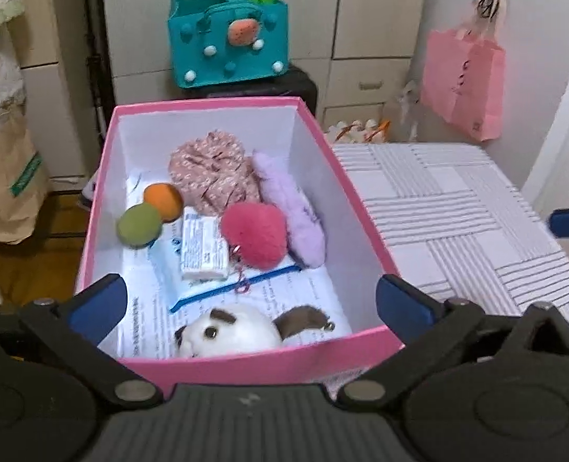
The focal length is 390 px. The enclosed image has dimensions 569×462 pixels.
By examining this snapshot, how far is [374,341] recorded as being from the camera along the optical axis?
222 millimetres

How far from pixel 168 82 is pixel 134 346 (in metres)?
0.923

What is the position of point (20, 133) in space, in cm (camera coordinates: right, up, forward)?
(-74.3, 26.2, 89.6)

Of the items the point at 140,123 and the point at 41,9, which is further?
the point at 41,9

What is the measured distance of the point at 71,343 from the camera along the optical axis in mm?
70

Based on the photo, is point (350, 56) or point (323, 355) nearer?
point (323, 355)

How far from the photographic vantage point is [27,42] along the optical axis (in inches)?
33.77

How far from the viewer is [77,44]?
1016 mm

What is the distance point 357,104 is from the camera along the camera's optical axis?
1325 mm

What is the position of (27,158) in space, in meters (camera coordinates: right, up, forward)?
(-0.727, 0.193, 0.924)

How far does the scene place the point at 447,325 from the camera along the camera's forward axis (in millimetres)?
85

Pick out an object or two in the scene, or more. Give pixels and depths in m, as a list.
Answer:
- floral scrunchie (212, 168): 0.355 m
- red pompom (254, 233): 0.330 m
- orange ball (163, 201): 0.374 m
- wipes pack (170, 279): 0.332 m
- green ball (139, 226): 0.346 m
- striped desk (442, 204): 0.469 m

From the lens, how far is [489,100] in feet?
2.881

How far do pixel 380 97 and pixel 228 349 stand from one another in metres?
1.299

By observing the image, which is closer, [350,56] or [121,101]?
[121,101]

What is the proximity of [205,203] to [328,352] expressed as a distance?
19.0 cm

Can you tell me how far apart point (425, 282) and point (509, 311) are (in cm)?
10.2

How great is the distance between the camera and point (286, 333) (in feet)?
1.021
